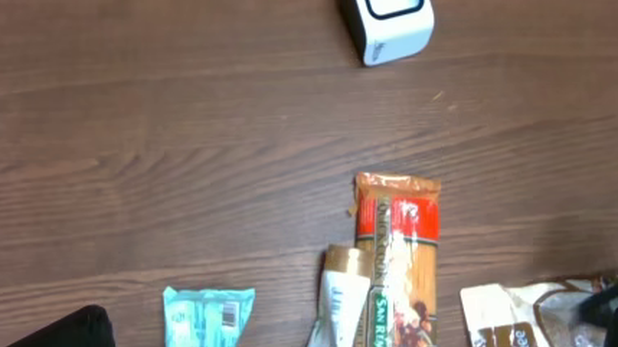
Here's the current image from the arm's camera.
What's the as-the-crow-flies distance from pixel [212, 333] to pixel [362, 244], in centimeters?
16.9 cm
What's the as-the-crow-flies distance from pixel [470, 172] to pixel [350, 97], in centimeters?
16.9 cm
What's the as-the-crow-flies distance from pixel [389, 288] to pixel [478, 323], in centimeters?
11.6 cm
